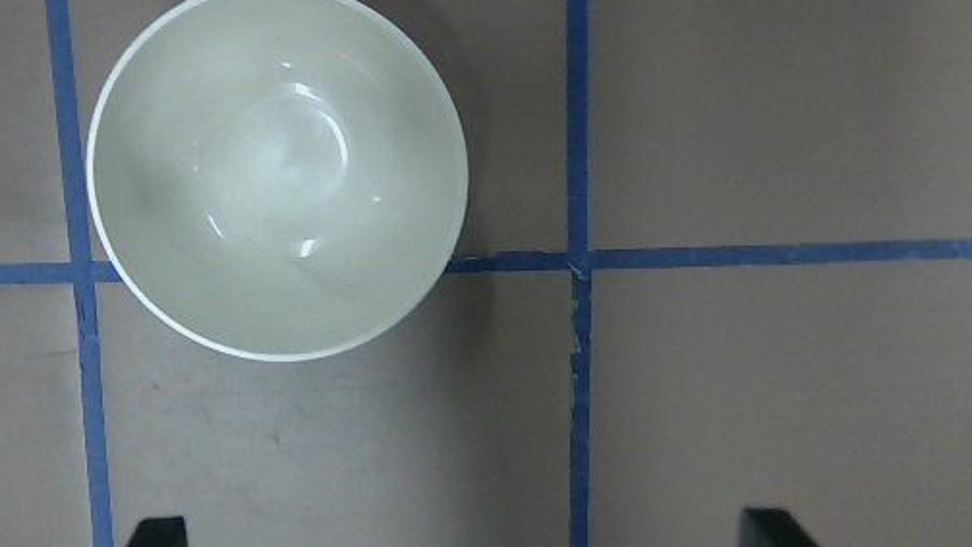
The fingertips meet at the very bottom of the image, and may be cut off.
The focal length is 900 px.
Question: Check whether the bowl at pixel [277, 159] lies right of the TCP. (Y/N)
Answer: N.

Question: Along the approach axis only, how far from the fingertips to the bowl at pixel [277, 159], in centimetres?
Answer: The bowl at pixel [277, 159] is 27 centimetres ahead.

